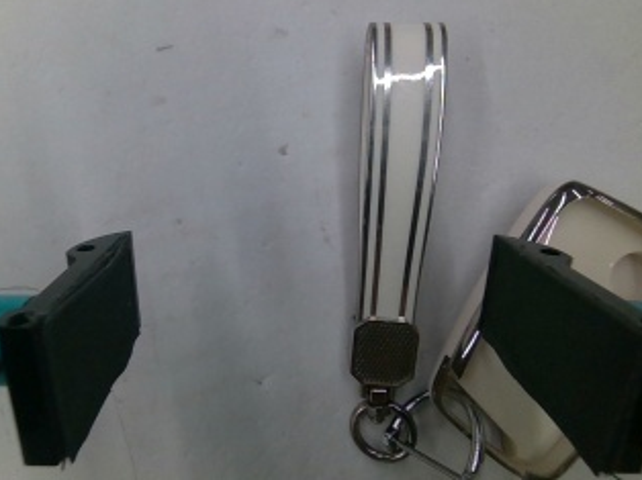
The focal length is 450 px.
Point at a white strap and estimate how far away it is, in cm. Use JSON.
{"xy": [399, 164], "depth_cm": 10.2}
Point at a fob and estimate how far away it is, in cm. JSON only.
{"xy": [610, 252], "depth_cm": 10.4}
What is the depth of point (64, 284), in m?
0.075
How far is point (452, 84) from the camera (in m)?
0.117
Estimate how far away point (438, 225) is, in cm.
11.9
